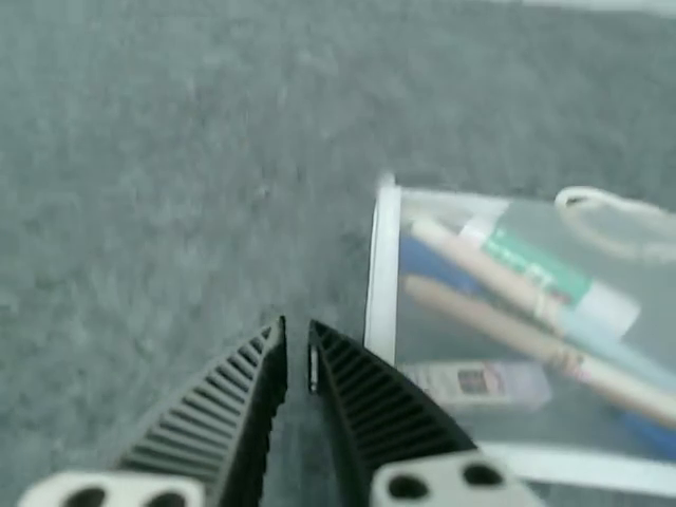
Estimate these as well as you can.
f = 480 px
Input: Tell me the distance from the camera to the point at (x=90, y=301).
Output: 194 millimeters.
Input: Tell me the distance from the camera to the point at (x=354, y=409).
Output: 95 millimeters.
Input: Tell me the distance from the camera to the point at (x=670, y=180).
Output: 258 millimeters.
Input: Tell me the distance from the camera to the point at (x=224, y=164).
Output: 235 millimeters.
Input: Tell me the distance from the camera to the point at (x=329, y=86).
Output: 269 millimeters.
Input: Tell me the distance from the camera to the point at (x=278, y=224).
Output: 219 millimeters.
